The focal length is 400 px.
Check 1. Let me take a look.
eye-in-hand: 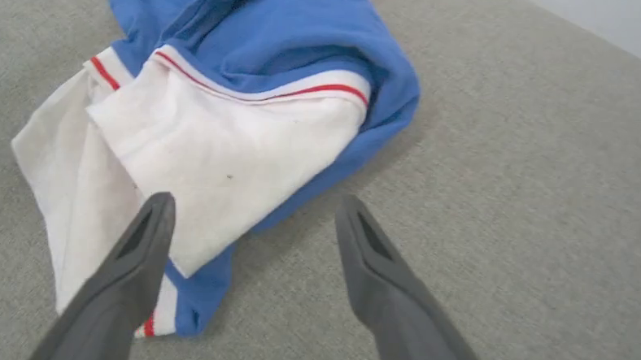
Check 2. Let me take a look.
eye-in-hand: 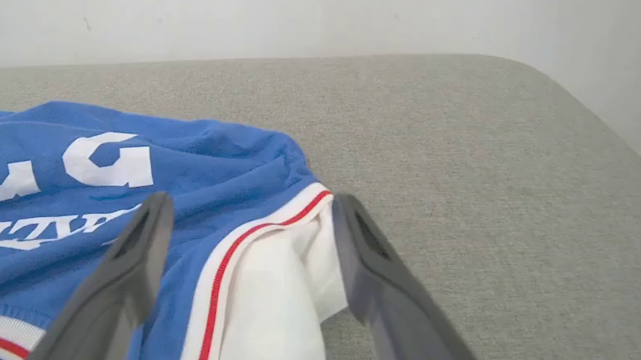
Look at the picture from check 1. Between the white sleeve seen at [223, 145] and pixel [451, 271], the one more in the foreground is the white sleeve seen at [223, 145].
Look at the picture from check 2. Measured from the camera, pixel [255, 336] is 17 cm away.
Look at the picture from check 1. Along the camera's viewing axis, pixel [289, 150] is 17 cm out.
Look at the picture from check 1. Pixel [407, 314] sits 8 cm from the camera.
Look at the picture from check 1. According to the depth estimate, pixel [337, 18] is 21 cm from the camera.
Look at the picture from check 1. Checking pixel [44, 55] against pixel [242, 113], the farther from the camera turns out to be pixel [44, 55].
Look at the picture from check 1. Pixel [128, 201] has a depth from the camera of 18 cm.
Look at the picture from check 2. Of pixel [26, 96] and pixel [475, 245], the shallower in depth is pixel [475, 245].
